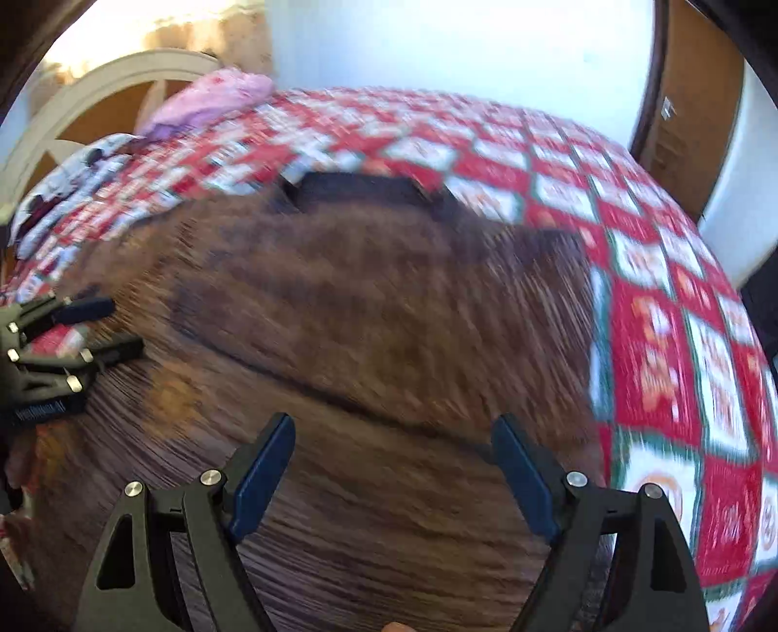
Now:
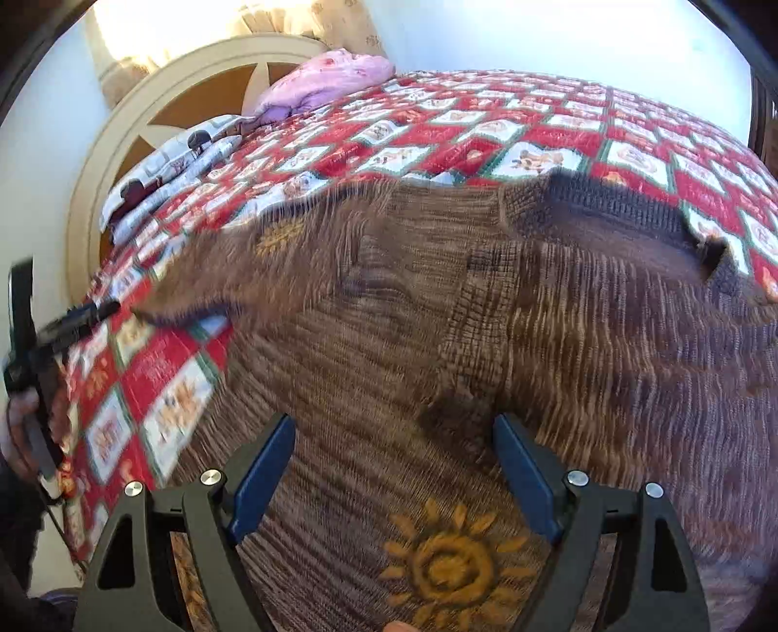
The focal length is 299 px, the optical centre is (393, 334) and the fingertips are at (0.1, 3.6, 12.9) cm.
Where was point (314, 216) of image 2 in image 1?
[175, 228]
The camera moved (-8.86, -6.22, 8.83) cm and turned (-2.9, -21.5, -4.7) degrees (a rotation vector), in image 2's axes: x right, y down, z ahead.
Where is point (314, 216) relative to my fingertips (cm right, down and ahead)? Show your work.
Same point in image 1: (175, 228)
Lens distortion: too large to triangulate
Depth by eye ≈ 24.1 cm
Right of the camera ≈ -6.9 cm
Down from the camera ≈ -10.4 cm
Offset = (right, down, depth) − fingertips = (-6.9, -10.4, 24.1) − (0.1, 3.6, 12.9) = (-7.0, -14.0, 11.2) cm
Between the fingers? no
